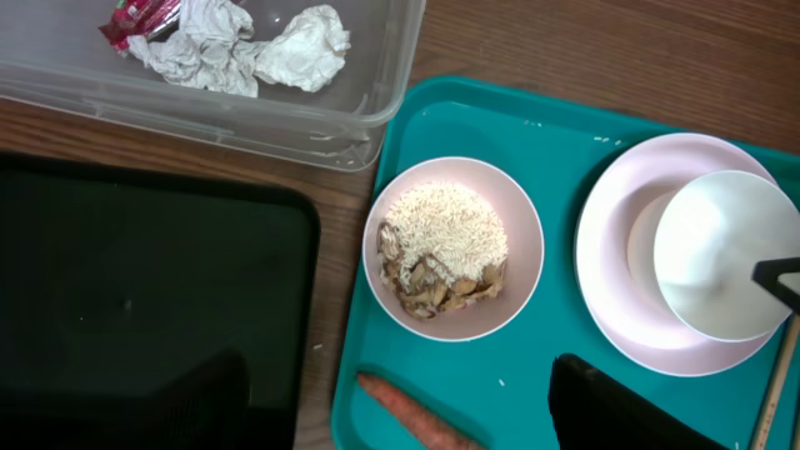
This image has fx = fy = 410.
Sliding the red wrapper located at (140, 19) over to the bowl located at (473, 323) would move it in the image in this vertical direction: down.
The gripper backs away from the teal tray located at (520, 130) by moving to the left.
The side of the image the red wrapper located at (140, 19) must move toward to reach the carrot located at (413, 418) is the right.
Which way the red wrapper located at (140, 19) moves to reach the plate located at (673, 158), left or right in the image: right.
